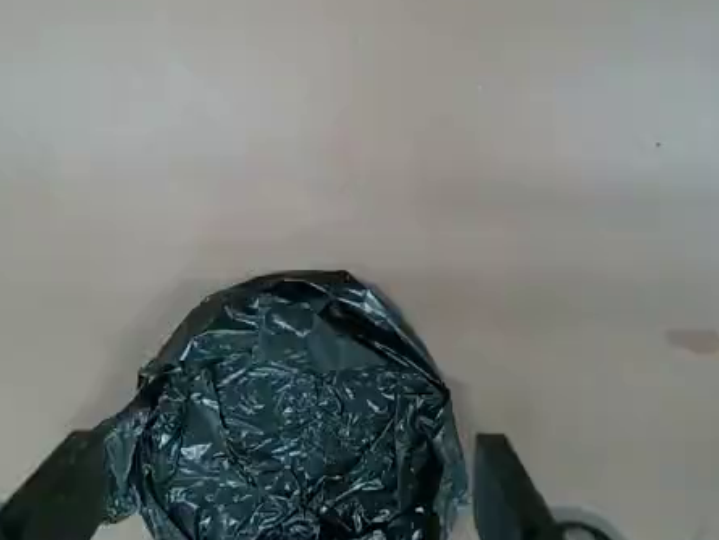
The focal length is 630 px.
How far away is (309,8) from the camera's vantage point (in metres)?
0.543

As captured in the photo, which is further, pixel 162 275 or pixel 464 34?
pixel 162 275

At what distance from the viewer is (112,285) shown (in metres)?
0.590

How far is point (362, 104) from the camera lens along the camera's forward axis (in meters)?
0.561

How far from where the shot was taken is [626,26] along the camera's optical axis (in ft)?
1.815

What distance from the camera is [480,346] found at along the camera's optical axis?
2.007ft

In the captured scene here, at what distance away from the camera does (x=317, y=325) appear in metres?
0.522

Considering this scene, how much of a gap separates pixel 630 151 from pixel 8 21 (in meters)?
0.576

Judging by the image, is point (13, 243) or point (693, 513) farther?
point (693, 513)

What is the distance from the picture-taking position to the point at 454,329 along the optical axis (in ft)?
1.992

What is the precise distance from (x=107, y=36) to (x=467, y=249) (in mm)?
382

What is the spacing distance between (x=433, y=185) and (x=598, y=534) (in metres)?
0.491

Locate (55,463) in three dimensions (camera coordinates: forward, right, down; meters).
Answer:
(0.125, -0.061, 0.039)

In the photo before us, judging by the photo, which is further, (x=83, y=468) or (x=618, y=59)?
(x=618, y=59)

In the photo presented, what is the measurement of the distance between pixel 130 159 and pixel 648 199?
480 mm

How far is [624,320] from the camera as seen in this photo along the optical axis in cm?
61.0

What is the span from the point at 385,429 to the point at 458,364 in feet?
0.307

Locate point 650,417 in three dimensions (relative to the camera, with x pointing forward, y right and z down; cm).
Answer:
(63.1, 28.3, 14.4)

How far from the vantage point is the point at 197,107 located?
557mm

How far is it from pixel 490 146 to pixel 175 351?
33.0 cm

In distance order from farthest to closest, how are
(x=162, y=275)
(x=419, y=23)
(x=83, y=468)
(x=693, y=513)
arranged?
(x=693, y=513), (x=162, y=275), (x=419, y=23), (x=83, y=468)

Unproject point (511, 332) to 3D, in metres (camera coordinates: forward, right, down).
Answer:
(0.610, 0.144, 0.059)

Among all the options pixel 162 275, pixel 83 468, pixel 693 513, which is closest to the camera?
pixel 83 468
